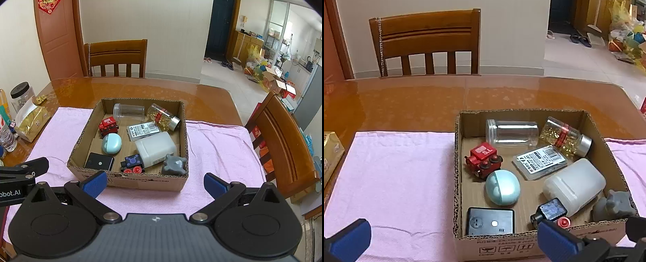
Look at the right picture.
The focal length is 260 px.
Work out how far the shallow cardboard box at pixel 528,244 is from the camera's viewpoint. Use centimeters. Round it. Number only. 28
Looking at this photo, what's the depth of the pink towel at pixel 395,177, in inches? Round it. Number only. 16
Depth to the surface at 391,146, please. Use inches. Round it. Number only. 18
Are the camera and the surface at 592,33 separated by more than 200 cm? yes
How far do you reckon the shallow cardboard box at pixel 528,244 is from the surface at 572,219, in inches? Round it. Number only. 4
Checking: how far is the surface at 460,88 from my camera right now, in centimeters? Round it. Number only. 64
